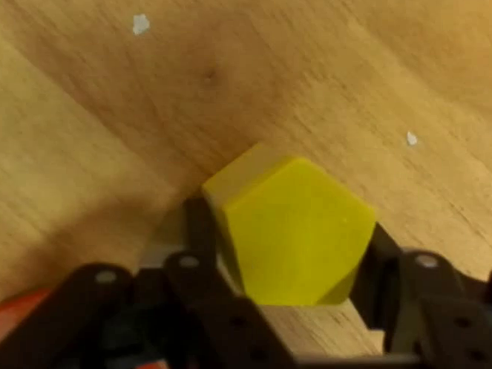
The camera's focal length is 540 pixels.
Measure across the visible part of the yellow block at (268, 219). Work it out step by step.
Physical size ≈ 5.0 cm
Edge pixels: (213, 176), (352, 285)
Size in pixels = √((352 - 213)² + (285 - 176)²) = 177 px
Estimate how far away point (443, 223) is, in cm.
19.4
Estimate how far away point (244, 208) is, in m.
0.135
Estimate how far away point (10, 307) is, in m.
0.163
